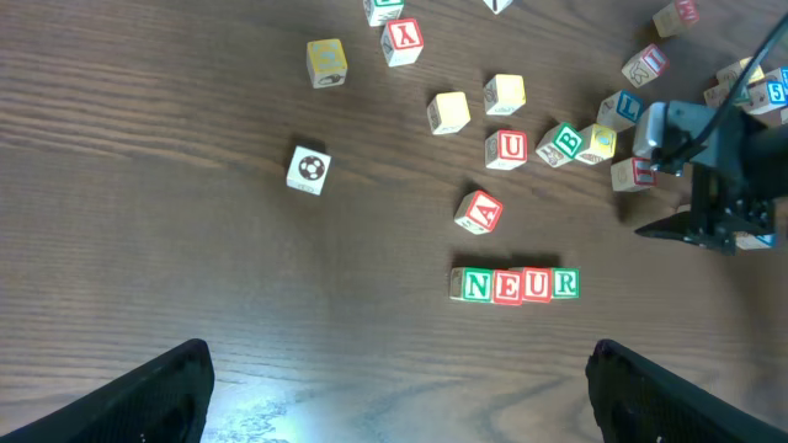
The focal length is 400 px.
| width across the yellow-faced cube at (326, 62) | 1.3 inches |
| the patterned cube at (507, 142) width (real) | 1.5 inches |
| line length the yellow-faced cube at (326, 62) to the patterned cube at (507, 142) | 7.3 inches |
